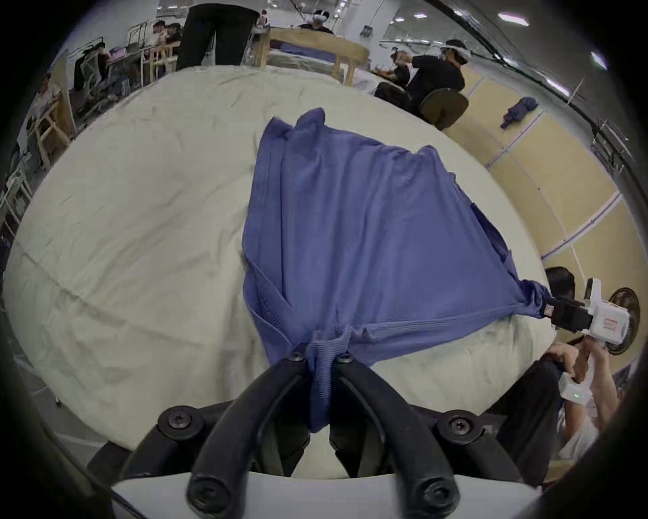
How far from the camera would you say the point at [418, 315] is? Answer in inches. The camera is 6.4 in from the point at [418, 315].
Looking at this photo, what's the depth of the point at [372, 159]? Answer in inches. 10.1 in or so.
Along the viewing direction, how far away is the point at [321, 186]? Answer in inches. 7.6 in, roughly.
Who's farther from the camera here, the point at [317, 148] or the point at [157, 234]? That would be the point at [317, 148].
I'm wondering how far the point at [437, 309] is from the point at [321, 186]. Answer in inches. Approximately 7.3 in.
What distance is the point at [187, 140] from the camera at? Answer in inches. Approximately 7.9 in.
